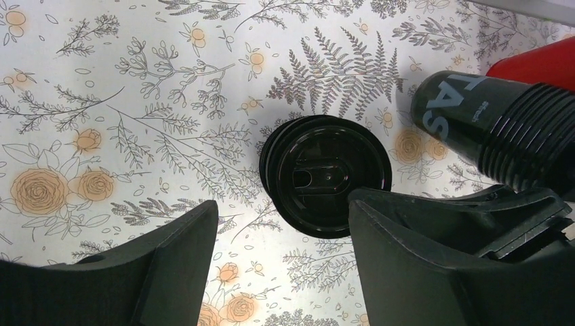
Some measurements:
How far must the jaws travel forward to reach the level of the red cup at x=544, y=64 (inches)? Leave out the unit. 7.5
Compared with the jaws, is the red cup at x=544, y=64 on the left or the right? right
